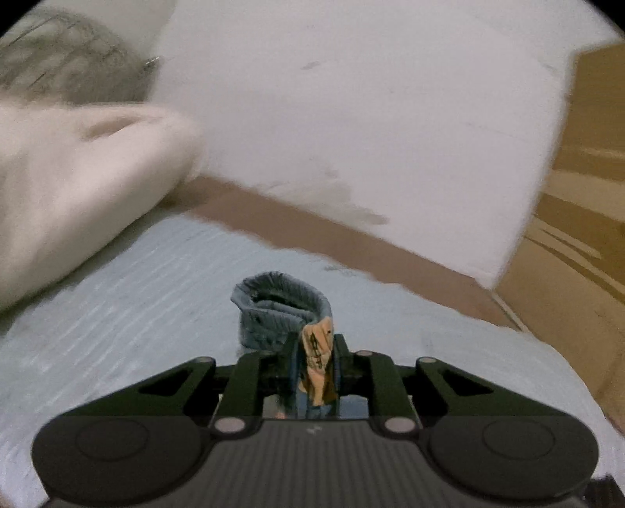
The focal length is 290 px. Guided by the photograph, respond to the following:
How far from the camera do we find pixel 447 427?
5.4cm

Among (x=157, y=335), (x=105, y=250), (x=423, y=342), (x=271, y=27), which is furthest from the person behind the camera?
(x=271, y=27)

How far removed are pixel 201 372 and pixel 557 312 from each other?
4.329 feet

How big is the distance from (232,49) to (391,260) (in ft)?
4.363

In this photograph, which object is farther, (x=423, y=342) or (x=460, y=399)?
(x=423, y=342)

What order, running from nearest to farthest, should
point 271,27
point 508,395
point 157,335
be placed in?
point 508,395, point 157,335, point 271,27

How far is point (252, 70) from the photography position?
46.59 inches

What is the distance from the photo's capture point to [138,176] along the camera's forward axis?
0.404m

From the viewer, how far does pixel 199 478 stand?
1.55 inches

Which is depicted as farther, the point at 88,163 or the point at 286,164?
the point at 286,164

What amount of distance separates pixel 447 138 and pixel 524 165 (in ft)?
1.588

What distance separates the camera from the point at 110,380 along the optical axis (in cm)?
20.1

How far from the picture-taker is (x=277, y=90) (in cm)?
121.6

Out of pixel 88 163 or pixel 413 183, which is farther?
pixel 413 183

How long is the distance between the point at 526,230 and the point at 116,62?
2.331 metres

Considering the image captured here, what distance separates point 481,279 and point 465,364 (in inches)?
46.69

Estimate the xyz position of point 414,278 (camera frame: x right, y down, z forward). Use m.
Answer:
(0.356, 0.031, 0.999)

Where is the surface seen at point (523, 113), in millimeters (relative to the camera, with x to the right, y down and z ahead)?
(1110, -836, 1074)

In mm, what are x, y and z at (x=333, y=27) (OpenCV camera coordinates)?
(89, -1204, 1061)

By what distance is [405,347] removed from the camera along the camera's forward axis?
1.447 feet

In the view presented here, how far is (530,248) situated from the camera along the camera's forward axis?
3.940 feet

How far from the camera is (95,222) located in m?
0.312

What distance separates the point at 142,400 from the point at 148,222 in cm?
55.2
